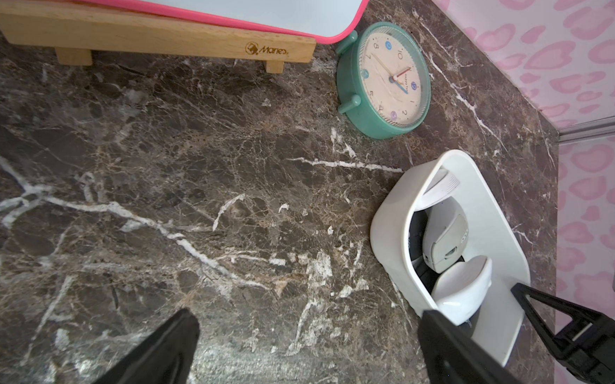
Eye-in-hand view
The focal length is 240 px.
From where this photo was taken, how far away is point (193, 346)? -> 9 centimetres
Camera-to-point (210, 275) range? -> 21 centimetres
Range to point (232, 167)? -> 22 centimetres
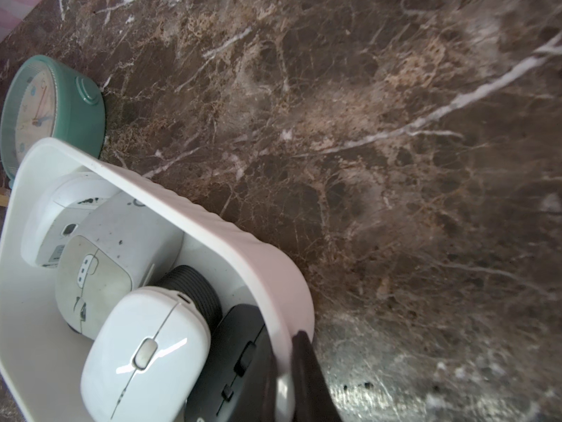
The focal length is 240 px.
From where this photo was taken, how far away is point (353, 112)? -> 15 centimetres
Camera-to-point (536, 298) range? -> 11 centimetres
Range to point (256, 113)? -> 17 centimetres
